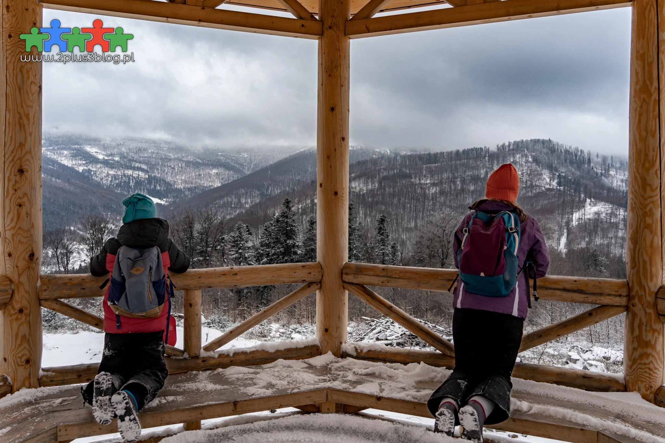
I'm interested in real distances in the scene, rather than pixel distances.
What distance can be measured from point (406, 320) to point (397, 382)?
1.66 ft

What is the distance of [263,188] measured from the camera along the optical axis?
4.70 m

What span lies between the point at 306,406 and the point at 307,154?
269 centimetres

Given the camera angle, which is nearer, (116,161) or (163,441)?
(163,441)

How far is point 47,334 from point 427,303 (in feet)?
18.8

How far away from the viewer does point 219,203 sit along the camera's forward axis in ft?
14.8

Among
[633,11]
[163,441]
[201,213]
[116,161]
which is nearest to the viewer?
[163,441]

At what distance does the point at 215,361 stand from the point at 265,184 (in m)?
2.38

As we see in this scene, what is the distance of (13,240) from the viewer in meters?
2.46

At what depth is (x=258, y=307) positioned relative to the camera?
5.21 meters

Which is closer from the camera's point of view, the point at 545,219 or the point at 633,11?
the point at 633,11

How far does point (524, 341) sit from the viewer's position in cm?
265

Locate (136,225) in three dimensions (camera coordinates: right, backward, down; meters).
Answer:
(-1.17, -2.20, 0.02)

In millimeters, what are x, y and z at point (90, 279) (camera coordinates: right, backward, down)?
(-1682, -2568, 407)

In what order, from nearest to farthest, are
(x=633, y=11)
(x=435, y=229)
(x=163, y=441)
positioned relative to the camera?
(x=163, y=441) → (x=633, y=11) → (x=435, y=229)

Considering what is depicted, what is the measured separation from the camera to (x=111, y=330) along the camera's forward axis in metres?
2.21

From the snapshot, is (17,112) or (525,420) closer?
(525,420)

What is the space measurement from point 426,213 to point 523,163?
1.65 metres

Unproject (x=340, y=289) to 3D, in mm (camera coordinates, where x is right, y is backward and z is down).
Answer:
(68, -3141, 580)

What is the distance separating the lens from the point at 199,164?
13.5 ft

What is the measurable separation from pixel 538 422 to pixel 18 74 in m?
3.86

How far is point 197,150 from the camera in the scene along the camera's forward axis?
4.18 meters

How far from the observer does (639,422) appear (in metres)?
2.07
